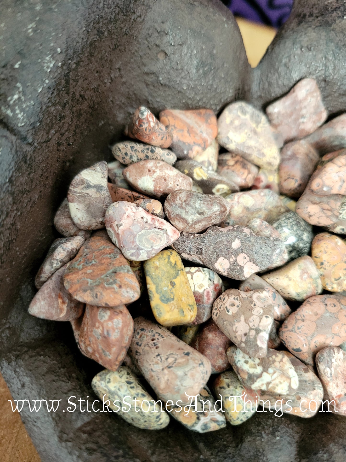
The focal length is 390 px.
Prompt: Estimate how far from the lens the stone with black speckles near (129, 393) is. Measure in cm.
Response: about 10.9 cm

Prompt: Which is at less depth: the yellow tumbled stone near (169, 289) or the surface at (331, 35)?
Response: the yellow tumbled stone near (169, 289)

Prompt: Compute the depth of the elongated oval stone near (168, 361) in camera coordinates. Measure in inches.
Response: about 4.3 in

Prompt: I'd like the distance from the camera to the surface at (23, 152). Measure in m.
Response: about 0.109 m

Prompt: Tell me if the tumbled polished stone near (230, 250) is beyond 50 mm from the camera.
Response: yes

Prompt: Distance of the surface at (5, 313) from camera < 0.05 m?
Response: no

